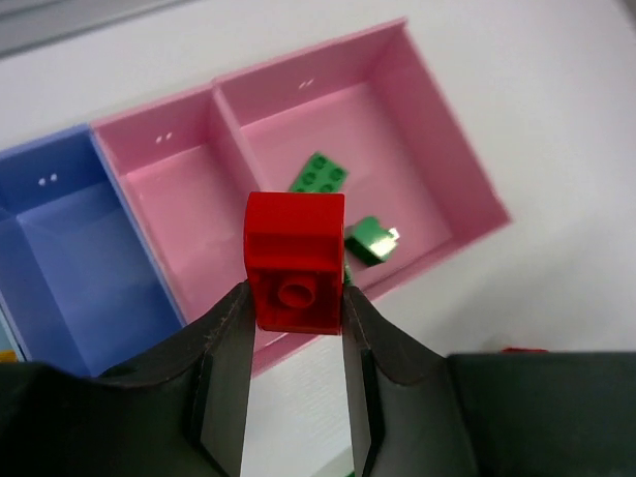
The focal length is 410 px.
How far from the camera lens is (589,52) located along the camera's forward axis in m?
0.44

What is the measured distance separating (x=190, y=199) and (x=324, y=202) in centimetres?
19.9

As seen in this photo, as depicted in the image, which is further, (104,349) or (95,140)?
(104,349)

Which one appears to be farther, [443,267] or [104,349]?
[443,267]

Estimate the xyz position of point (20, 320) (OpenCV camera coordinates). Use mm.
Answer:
(-153, 42, 206)

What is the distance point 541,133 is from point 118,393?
1.474 feet

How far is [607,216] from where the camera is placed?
1.322 ft

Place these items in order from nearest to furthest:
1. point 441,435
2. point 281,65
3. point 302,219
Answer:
point 441,435, point 302,219, point 281,65

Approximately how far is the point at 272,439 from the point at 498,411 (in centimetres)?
28.7

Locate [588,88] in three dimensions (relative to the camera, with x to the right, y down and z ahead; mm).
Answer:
(290, -161, 431)

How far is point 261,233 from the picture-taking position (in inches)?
4.93

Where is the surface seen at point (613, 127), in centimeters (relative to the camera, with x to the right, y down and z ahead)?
(31.5, -11.8, 42.9)

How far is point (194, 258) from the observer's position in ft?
0.96

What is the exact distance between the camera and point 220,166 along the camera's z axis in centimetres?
30.9

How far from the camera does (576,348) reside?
0.36 metres

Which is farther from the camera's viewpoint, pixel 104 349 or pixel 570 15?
pixel 570 15

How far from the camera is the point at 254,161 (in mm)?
248

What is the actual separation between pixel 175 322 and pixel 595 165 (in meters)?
0.43

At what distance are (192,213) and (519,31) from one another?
382 mm

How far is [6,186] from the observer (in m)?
0.23

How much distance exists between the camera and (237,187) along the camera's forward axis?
305 mm

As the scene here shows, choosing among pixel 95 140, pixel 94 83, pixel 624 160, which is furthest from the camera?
pixel 624 160

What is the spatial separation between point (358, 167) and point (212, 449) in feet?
0.92
